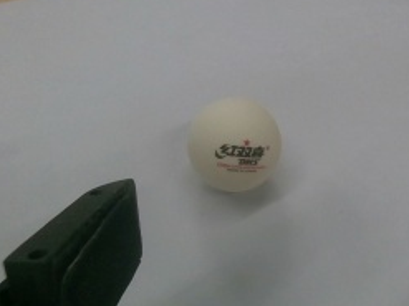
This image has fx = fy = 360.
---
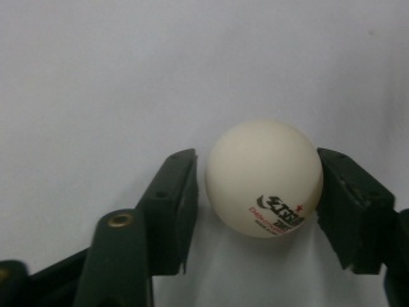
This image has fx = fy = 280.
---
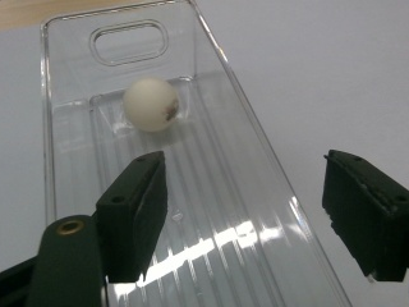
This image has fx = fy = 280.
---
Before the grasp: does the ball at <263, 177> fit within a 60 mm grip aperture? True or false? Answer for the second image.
True.

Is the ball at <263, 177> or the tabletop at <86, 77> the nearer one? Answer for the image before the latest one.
The ball.

